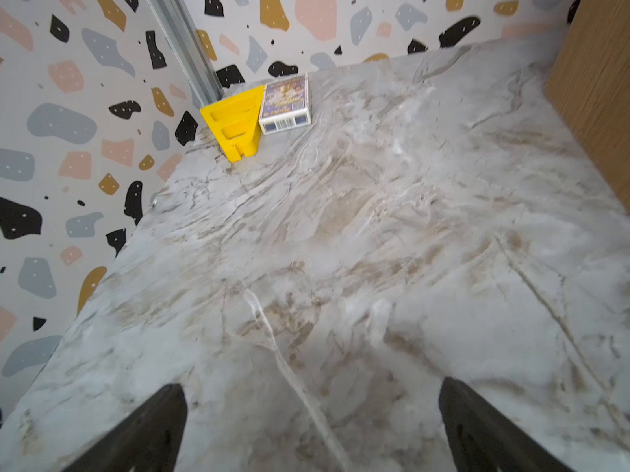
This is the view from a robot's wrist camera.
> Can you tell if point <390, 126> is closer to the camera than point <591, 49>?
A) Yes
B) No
B) No
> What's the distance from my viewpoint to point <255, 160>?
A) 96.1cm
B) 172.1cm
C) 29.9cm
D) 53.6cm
C) 29.9cm
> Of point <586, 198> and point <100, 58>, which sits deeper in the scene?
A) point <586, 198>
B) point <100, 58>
B) point <100, 58>
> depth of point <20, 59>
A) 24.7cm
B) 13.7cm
A) 24.7cm
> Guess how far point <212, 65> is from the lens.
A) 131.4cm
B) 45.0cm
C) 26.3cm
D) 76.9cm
B) 45.0cm
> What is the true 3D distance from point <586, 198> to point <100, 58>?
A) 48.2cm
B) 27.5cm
A) 48.2cm
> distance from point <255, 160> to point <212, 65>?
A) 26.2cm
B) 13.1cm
A) 26.2cm
